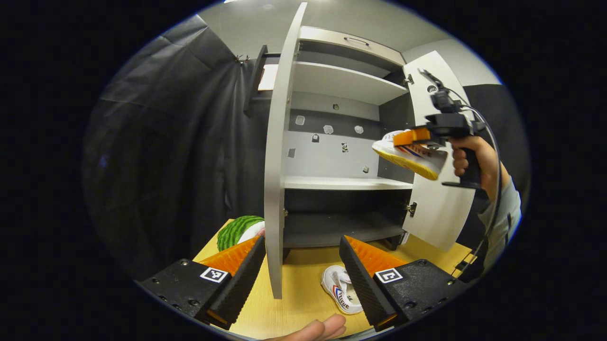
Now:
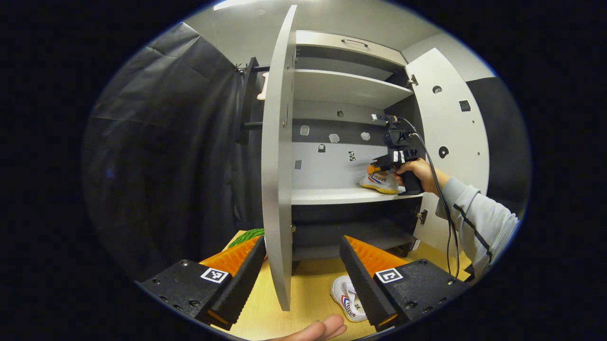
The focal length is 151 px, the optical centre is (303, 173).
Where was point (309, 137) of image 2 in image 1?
[304, 127]
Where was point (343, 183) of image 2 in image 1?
[335, 172]
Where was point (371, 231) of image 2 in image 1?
[360, 221]
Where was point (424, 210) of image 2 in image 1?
[413, 203]
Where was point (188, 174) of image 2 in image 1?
[182, 159]
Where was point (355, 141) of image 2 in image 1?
[349, 134]
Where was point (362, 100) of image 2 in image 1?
[358, 95]
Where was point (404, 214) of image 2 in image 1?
[394, 206]
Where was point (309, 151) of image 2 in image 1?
[303, 140]
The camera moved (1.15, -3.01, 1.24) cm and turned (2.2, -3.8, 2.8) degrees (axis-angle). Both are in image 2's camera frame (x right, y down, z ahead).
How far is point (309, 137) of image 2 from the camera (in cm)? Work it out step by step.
Match in image 1: (304, 127)
Lens distortion: too large to triangulate
Estimated depth ≈ 64.1 cm
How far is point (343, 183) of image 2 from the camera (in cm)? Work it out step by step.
Match in image 1: (335, 172)
Lens distortion: small
Corrected for the turn = (335, 172) rotated by (-2.2, 3.8, -2.8) degrees = (346, 176)
Disparity in y = 176 − 183 = -7 px, too small to triangulate
Estimated depth ≈ 66.7 cm
